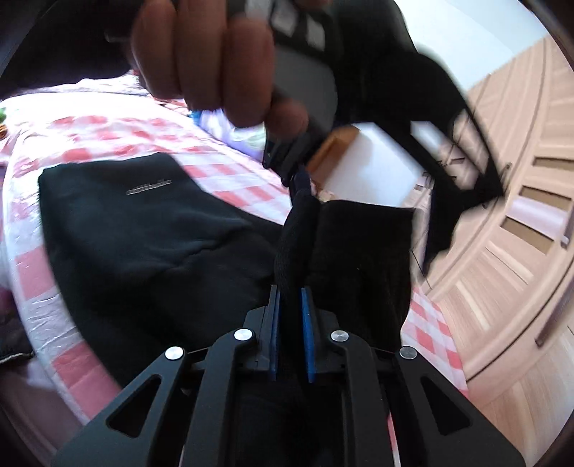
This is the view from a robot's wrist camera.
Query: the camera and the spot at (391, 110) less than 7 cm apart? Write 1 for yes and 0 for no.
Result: 0
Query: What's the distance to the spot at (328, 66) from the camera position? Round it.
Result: About 8 cm
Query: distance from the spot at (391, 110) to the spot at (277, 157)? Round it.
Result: About 10 cm
